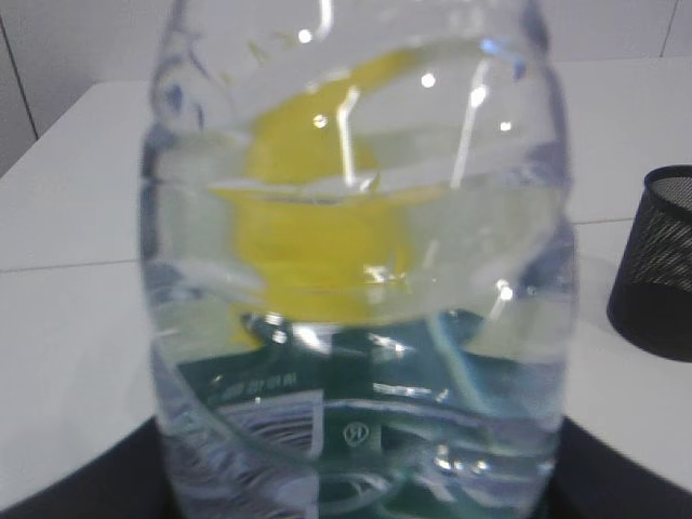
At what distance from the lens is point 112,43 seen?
907 millimetres

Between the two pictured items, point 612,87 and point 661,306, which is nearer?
point 661,306

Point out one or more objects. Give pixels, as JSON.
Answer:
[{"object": "water bottle", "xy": [357, 271]}]

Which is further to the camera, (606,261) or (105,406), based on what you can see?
(606,261)

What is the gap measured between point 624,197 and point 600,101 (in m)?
0.35

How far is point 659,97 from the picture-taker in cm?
84.1

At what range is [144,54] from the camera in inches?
36.44

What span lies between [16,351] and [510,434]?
0.39 meters

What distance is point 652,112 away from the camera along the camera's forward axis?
78.0 cm

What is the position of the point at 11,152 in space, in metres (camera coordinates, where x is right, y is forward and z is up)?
(-0.592, 0.947, 0.156)

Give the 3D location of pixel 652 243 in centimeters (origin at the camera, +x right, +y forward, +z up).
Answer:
(19.1, 33.5, -0.1)

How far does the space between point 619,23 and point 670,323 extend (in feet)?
2.86

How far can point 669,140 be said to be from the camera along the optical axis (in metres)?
0.69

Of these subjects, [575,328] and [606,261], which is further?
[606,261]

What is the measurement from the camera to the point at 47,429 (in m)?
0.32

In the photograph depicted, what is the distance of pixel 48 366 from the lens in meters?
0.36

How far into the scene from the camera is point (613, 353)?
360 mm

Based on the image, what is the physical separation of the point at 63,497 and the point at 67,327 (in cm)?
37.3
